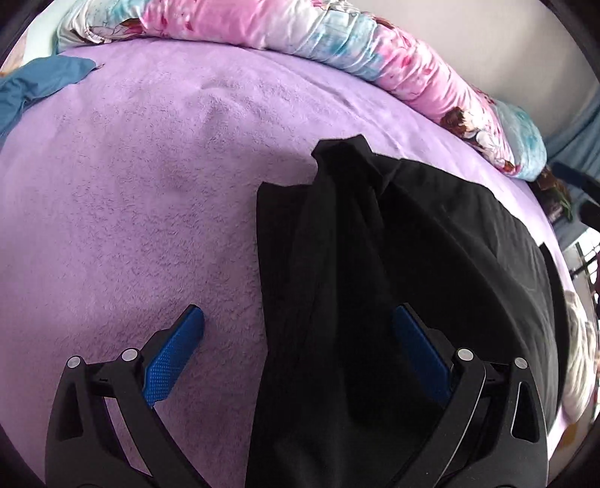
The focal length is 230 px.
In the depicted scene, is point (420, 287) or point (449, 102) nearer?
point (420, 287)

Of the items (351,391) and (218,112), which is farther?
(218,112)

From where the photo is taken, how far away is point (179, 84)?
0.204 m

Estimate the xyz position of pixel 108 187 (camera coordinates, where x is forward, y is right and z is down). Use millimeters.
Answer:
(116, -129, -39)

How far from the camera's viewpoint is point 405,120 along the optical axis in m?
0.403

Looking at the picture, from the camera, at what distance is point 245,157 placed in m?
0.174

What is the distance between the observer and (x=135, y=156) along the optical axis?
135mm

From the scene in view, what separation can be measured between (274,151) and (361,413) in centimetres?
20.6

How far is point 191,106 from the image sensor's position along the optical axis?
18.9 centimetres

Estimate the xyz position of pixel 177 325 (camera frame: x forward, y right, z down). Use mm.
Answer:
(85, -51, 34)

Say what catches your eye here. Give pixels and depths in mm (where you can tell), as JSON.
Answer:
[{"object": "purple bed cover", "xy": [131, 187], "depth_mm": 123}, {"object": "large black garment", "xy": [394, 262], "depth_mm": 146}, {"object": "pale knit garment", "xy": [578, 356]}]

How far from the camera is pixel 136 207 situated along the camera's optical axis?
11.9 cm

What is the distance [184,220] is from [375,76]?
1.888 feet

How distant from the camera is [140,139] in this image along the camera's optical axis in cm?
14.5

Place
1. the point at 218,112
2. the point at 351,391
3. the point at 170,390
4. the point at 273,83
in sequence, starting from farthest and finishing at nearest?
the point at 273,83 → the point at 218,112 → the point at 351,391 → the point at 170,390

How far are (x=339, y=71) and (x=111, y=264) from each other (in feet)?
1.957

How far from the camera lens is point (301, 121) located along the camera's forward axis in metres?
0.240

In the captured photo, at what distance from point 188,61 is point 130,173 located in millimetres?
279
